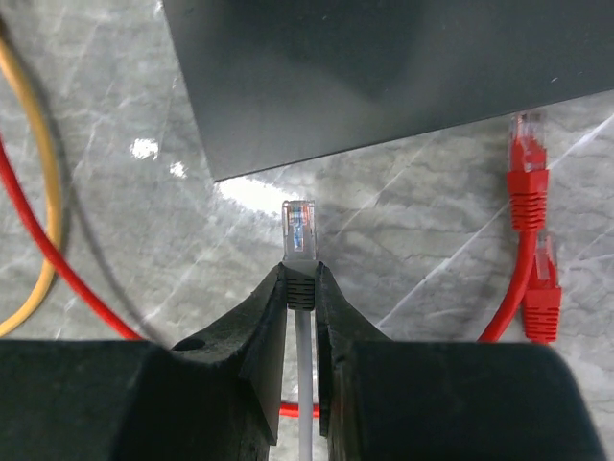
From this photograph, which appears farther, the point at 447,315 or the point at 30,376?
the point at 447,315

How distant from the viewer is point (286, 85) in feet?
0.420

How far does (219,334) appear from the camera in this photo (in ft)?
0.269

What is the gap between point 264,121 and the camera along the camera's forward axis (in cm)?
13.2

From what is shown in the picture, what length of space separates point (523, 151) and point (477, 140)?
0.054 feet

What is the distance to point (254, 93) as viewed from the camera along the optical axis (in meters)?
0.131

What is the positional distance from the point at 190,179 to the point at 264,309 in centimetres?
9.3

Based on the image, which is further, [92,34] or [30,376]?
[92,34]

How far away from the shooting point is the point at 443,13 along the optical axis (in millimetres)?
113

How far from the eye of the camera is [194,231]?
0.175 m

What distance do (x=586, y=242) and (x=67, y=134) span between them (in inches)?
9.00

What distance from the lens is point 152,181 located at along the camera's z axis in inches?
6.80

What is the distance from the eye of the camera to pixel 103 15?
157mm

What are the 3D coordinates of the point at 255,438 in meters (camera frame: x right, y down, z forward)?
(-0.012, 0.042, 0.075)

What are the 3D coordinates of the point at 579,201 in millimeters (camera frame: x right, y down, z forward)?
(101, -10, 142)

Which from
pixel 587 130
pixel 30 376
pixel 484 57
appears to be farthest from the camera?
pixel 587 130

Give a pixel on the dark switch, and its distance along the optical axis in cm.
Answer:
(384, 76), 12.0 cm

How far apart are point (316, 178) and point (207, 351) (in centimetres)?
10.1

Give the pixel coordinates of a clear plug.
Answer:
[300,229]
